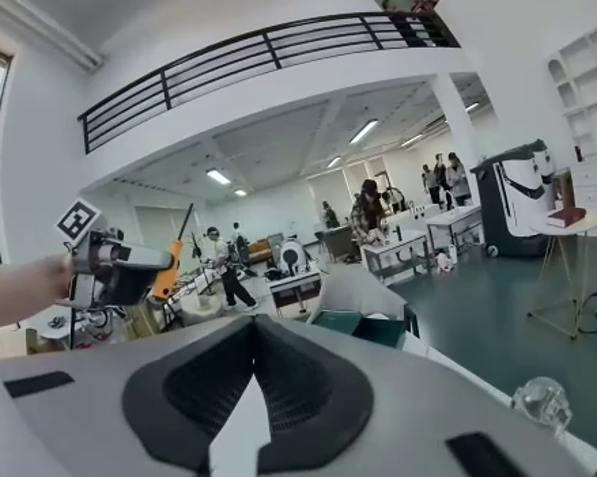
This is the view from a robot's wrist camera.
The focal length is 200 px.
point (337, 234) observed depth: 4.82 m
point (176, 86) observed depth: 1.94 m
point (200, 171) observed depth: 3.75 m
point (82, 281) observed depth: 0.18 m
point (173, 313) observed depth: 3.19 m
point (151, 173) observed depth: 2.92 m
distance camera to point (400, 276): 2.74 m
